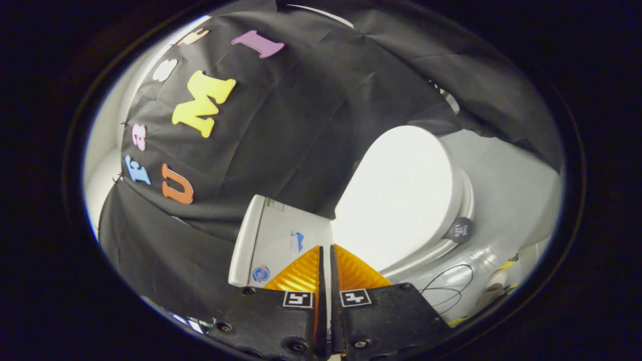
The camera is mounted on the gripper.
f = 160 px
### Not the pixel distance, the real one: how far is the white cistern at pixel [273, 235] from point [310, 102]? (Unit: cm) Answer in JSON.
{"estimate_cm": 80.7}

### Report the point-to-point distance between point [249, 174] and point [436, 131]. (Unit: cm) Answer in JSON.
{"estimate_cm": 124.5}

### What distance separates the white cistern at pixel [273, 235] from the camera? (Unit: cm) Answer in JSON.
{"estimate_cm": 43.8}

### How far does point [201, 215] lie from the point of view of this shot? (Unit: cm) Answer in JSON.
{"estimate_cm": 95.2}

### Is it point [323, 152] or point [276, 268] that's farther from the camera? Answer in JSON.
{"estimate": "point [323, 152]"}

